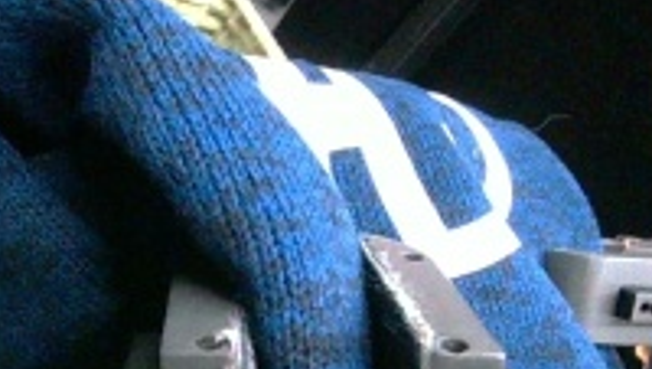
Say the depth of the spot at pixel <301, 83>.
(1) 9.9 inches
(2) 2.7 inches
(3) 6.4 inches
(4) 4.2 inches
(3) 6.4 inches
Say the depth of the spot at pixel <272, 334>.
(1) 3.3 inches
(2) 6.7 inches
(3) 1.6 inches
(1) 3.3 inches
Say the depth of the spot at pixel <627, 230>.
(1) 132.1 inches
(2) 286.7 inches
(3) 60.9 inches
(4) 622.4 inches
(3) 60.9 inches
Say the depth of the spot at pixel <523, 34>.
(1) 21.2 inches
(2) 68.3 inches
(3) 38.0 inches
(2) 68.3 inches
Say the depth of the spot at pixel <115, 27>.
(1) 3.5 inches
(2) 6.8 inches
(1) 3.5 inches
